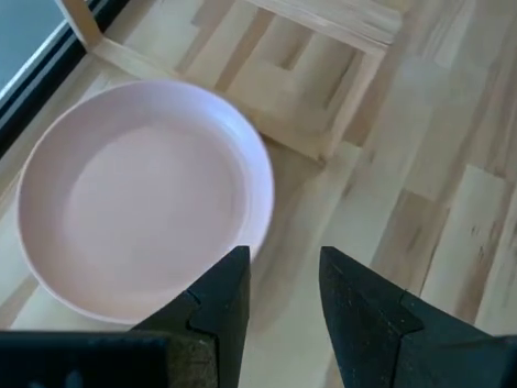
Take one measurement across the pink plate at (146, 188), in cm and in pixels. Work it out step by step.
True span ≈ 19.5 cm
Opposite edges: (28, 260), (253, 129)
Span in the image = √((253 − 28)² + (260 − 129)²) = 260 px
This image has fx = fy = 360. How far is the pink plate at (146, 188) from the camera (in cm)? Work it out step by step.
Distance from the camera = focal length × true span ÷ span in the image = 360 × 19.5 ÷ 260 = 27.0 cm
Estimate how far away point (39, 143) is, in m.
0.28
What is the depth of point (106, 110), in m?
0.30
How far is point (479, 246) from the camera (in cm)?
28.9
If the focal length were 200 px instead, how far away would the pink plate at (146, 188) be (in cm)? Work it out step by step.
Distance from the camera = focal length × true span ÷ span in the image = 200 × 19.5 ÷ 260 = 15.0 cm
